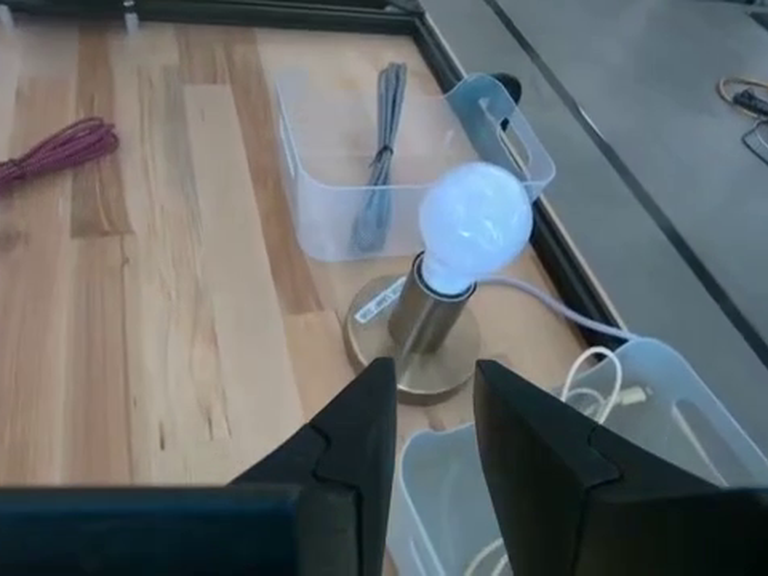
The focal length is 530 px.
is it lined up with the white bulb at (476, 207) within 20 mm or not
no
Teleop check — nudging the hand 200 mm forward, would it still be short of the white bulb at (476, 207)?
no
